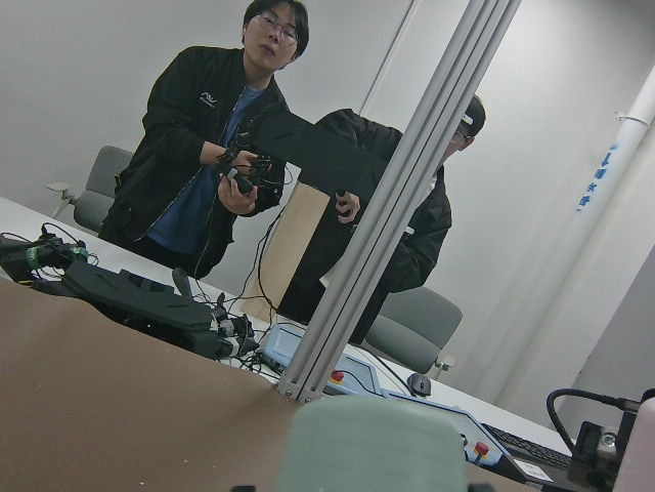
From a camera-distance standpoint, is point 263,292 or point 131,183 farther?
point 131,183

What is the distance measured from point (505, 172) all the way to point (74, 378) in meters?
2.549

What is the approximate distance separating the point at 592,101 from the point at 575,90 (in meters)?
0.116

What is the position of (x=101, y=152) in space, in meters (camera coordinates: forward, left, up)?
(2.337, 1.110, 0.474)

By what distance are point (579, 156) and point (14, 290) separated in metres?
2.801

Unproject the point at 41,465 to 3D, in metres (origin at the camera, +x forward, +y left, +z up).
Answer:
(0.406, 0.246, -0.186)

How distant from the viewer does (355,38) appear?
2.472 m

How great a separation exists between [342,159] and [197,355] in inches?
28.28

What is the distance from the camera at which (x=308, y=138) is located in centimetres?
125.4

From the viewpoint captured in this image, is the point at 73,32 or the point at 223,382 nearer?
the point at 223,382

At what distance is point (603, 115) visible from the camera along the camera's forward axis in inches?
104.27

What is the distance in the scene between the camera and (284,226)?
129.7cm

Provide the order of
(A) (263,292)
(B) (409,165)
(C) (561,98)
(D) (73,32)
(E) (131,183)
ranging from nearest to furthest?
(B) (409,165), (A) (263,292), (E) (131,183), (D) (73,32), (C) (561,98)

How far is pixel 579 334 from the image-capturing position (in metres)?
2.320

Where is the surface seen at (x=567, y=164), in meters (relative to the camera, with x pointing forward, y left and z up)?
(2.683, -1.350, 0.475)

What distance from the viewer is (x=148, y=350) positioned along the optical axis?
0.675 metres

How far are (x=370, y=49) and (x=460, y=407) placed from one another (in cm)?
186.2

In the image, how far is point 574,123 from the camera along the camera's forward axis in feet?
8.676

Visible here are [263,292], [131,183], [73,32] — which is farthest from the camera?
[73,32]

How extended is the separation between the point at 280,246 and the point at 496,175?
5.842ft

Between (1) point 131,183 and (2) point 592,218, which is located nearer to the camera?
(1) point 131,183

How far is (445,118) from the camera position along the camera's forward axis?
674mm

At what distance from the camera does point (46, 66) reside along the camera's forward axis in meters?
2.386
